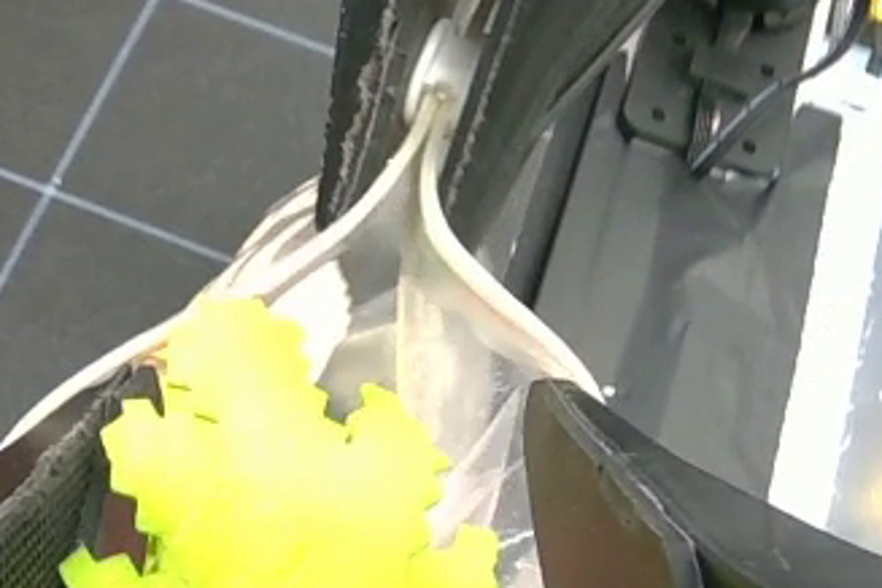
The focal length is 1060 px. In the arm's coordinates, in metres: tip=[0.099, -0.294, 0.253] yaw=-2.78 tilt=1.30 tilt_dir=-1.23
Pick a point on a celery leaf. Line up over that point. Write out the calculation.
Celery leaf: pixel (281, 586)
Spot straight below the gripper: (340, 397)
Gap right in the image ≈ -0.008 m
Gap up in the image ≈ -0.029 m
Image right, in the arm's axes = (cos(yaw), sin(yaw)) = (cos(-2.78), sin(-2.78)) = (-0.935, -0.354)
Image up, in the arm's axes = (-sin(yaw), cos(yaw)) = (0.354, -0.935)
Move = gap right × image right + gap up × image up = -0.008 × (-0.935, -0.354) + (-0.029) × (0.354, -0.935) = (-0.003, 0.030) m
Target = tip + move = (0.099, -0.294) + (-0.003, 0.030) = (0.096, -0.264) m
Length of the move = √((-0.003)² + 0.030²) = 0.030 m
Already lined up (within 0.02 m)? 0.030 ≥ 0.02, so no
